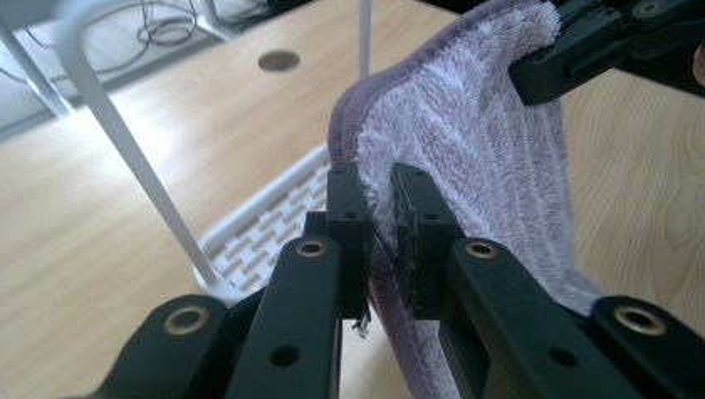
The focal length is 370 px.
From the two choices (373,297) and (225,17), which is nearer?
(373,297)

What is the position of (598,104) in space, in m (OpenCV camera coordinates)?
(0.260, -0.100, 0.383)

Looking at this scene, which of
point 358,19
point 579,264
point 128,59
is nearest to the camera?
point 579,264

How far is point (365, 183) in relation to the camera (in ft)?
0.325

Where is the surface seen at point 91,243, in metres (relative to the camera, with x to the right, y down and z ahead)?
(-0.193, 0.033, 0.267)

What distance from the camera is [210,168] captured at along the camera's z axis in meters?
0.317

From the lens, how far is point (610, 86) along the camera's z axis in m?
0.404

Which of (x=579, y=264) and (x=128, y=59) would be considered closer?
(x=579, y=264)

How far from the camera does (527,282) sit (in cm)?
6.5

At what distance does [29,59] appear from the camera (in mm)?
1262

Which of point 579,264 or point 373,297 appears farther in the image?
point 579,264

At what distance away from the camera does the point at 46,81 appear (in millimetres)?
1324

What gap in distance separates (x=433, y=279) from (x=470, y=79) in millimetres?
84

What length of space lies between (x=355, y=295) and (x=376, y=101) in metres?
0.054

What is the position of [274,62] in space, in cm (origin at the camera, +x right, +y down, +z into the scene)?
(-9.1, -16.0, 42.6)

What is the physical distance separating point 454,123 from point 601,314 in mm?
88

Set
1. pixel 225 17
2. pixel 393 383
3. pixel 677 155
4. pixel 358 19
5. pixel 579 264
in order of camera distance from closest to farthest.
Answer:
pixel 393 383, pixel 579 264, pixel 677 155, pixel 358 19, pixel 225 17

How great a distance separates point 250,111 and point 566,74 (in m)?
0.295

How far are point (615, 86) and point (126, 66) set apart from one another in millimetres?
1784

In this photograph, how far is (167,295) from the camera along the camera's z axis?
24.2 centimetres

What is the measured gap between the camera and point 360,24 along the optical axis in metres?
0.461

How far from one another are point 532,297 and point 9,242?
0.351m

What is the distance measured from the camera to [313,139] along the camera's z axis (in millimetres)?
341
